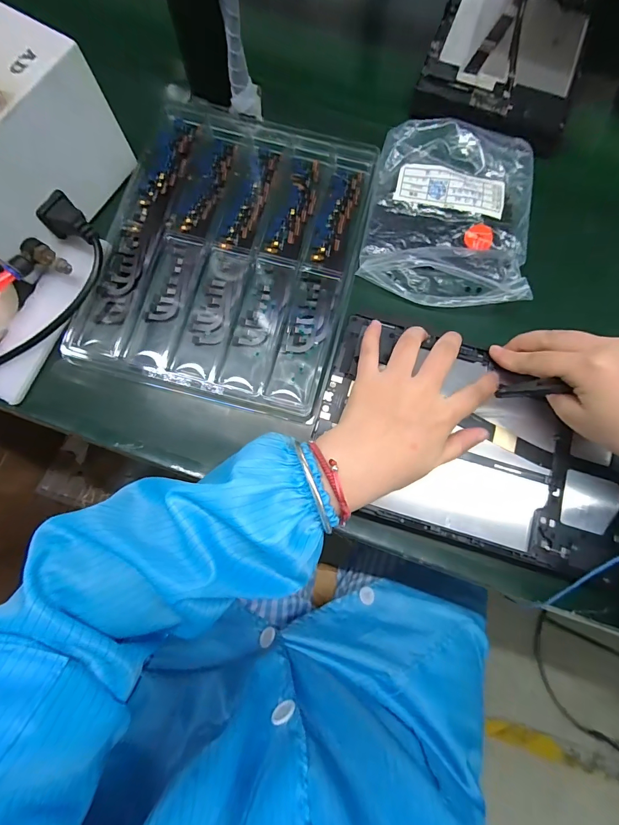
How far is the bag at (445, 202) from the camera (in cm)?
33.4
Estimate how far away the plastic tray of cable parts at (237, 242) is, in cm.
33.8
